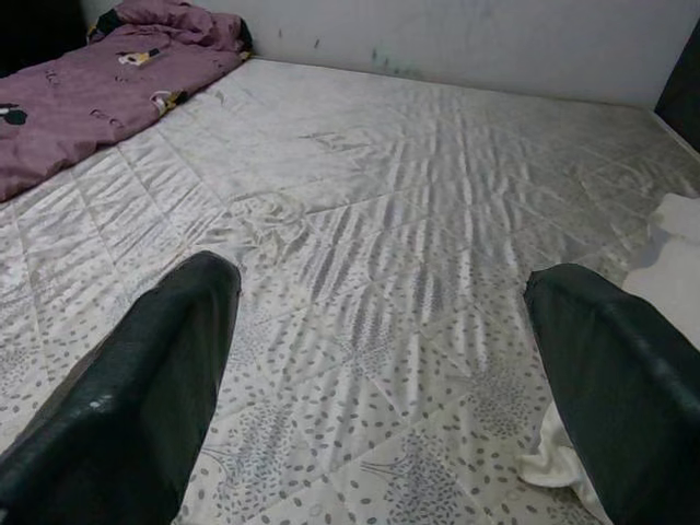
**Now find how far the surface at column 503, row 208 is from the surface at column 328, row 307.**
Roughly 0.428 metres.

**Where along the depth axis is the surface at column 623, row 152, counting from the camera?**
Roughly 1.083 metres.

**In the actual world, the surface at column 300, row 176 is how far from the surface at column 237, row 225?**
Roughly 0.196 metres.

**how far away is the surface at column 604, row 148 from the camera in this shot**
Roughly 1.093 metres.

